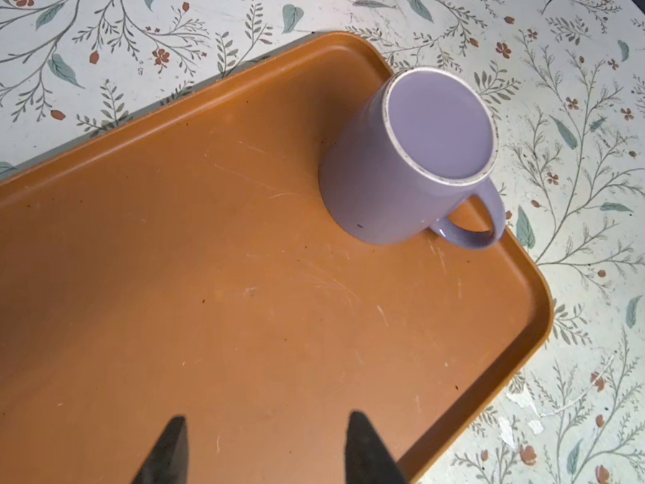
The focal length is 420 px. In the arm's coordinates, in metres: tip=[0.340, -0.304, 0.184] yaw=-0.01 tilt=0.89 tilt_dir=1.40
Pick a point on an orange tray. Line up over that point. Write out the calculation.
Orange tray: pixel (147, 282)
Spot straight below the gripper: (209, 411)
Offset right in the picture ≈ -0.041 m
Offset up in the picture ≈ 0.068 m
Picture right, in the arm's axes = (cos(yaw), sin(yaw)) = (cos(-0.01), sin(-0.01)) = (1.000, -0.010)
Picture up, in the arm's axes = (-sin(yaw), cos(yaw)) = (0.010, 1.000)
Move = offset right · picture right + offset up · picture up = -0.041 · (1.000, -0.010) + 0.068 · (0.010, 1.000) = (-0.040, 0.068) m
Goal = tip + move = (0.340, -0.304) + (-0.040, 0.068) = (0.300, -0.236) m
Distance to move = √((-0.040)² + 0.068²) = 0.079 m
Lined up before moving (within 0.02 m)? 0.079 ≥ 0.02, so no
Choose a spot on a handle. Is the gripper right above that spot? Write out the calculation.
Handle: pixel (475, 240)
Spot straight below the gripper: (209, 411)
Offset right in the picture ≈ 0.174 m
Offset up in the picture ≈ 0.096 m
Picture right, in the arm's axes = (cos(yaw), sin(yaw)) = (cos(-0.01), sin(-0.01)) = (1.000, -0.010)
Picture up, in the arm's axes = (-sin(yaw), cos(yaw)) = (0.010, 1.000)
Move = offset right · picture right + offset up · picture up = 0.174 · (1.000, -0.010) + 0.096 · (0.010, 1.000) = (0.175, 0.094) m
Goal = tip + move = (0.340, -0.304) + (0.175, 0.094) = (0.515, -0.210) m
Distance to move = √(0.175² + 0.094²) = 0.199 m
Lined up (within 0.02 m)? 0.199 ≥ 0.02, so no
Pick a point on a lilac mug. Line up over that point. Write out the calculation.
Lilac mug: pixel (409, 160)
Spot straight below the gripper: (209, 411)
Offset right in the picture ≈ 0.095 m
Offset up in the picture ≈ 0.114 m
Picture right, in the arm's axes = (cos(yaw), sin(yaw)) = (cos(-0.01), sin(-0.01)) = (1.000, -0.010)
Picture up, in the arm's axes = (-sin(yaw), cos(yaw)) = (0.010, 1.000)
Move = offset right · picture right + offset up · picture up = 0.095 · (1.000, -0.010) + 0.114 · (0.010, 1.000) = (0.096, 0.113) m
Goal = tip + move = (0.340, -0.304) + (0.096, 0.113) = (0.436, -0.191) m
Distance to move = √(0.096² + 0.113²) = 0.148 m
Lined up before moving (within 0.02 m)? 0.148 ≥ 0.02, so no
